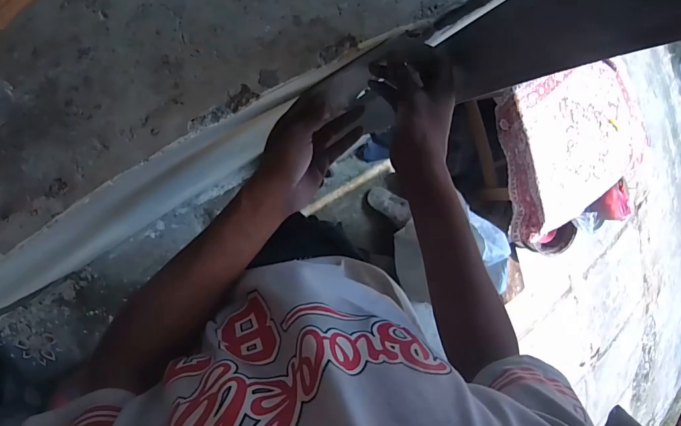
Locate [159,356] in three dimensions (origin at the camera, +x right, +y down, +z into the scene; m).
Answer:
(-0.168, 0.138, 0.344)

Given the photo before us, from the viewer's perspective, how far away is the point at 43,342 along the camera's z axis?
1.274 m

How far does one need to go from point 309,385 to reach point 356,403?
0.044 metres

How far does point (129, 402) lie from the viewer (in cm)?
26.9

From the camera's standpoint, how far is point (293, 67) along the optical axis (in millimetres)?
356

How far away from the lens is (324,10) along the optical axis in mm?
357

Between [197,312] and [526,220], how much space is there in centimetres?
116.0

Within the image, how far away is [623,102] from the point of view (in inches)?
55.73

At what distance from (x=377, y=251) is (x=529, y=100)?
77.8 centimetres

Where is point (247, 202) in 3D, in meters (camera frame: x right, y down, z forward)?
(-0.094, -0.011, 0.404)

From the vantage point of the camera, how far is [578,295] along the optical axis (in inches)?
75.76

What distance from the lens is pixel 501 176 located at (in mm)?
1415

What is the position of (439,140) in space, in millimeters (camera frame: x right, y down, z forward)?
(99, -71, 391)

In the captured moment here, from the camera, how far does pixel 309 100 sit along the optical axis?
1.470 ft

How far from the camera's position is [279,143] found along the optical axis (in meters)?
0.418
